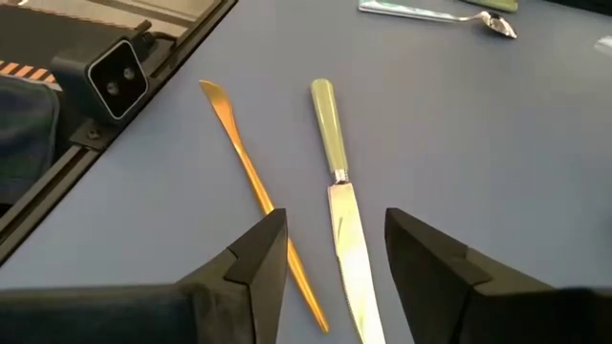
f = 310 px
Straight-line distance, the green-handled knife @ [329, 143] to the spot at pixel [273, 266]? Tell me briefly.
Around 6.8 in.
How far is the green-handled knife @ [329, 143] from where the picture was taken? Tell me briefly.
Somewhere near 9.4 in.
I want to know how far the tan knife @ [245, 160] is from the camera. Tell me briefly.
About 9.0 in.
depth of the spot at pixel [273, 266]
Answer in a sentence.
It's 3.0 in away.
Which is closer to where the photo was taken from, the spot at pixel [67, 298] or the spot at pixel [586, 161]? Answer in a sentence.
The spot at pixel [67, 298] is closer to the camera.
